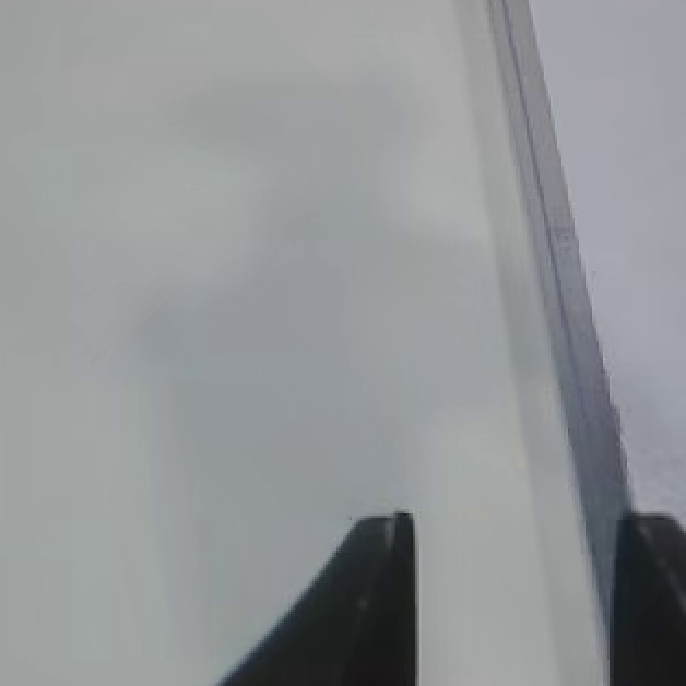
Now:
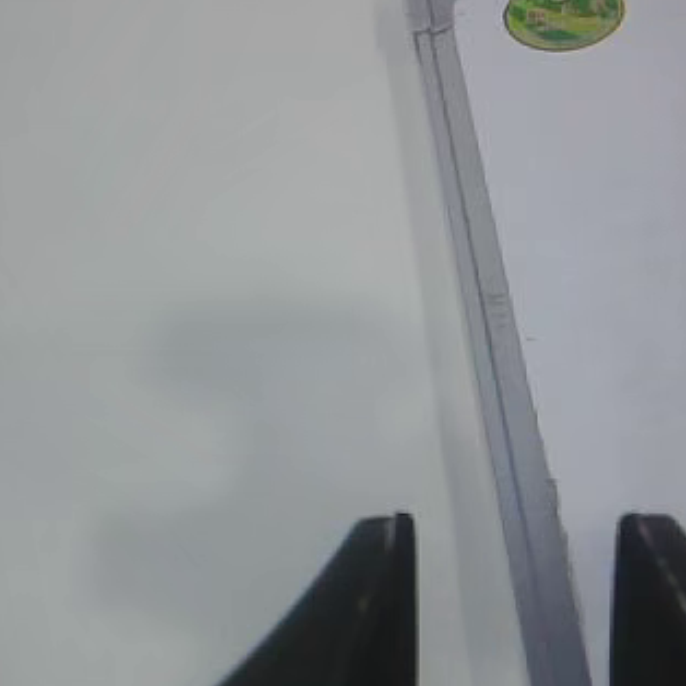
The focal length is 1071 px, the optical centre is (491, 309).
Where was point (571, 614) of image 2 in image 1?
hidden
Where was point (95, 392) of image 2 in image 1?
[194, 312]
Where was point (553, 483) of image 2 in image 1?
[614, 410]
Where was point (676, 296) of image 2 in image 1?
out of view
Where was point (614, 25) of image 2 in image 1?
out of view
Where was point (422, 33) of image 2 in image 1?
out of view
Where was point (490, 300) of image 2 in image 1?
[555, 232]
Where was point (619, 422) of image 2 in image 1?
[675, 354]
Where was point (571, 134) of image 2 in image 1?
[632, 60]
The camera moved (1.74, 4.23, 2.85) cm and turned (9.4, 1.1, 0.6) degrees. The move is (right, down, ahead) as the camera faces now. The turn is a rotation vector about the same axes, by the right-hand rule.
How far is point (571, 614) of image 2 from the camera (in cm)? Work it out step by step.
In image 1: hidden, so can't triangulate
Estimated depth ≈ 32.0 cm
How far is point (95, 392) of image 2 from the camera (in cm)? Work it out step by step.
In image 1: (194, 312)
Lens distortion: small
Corrected for the turn = (194, 312) rotated by (-9.4, -1.1, -0.6) degrees = (168, 493)
Disparity in y = 493 - 392 = 101 px
Pixels from centre = 493 - 309 = 184 px
Depth = (focal length * move down - pixels from centre * move ahead) / disparity = (1071 * 4.23 - 184 * 2.85) / 101 = (4530.33 - 524.4) / 101 = 4005.93 / 101 = 39.7 cm
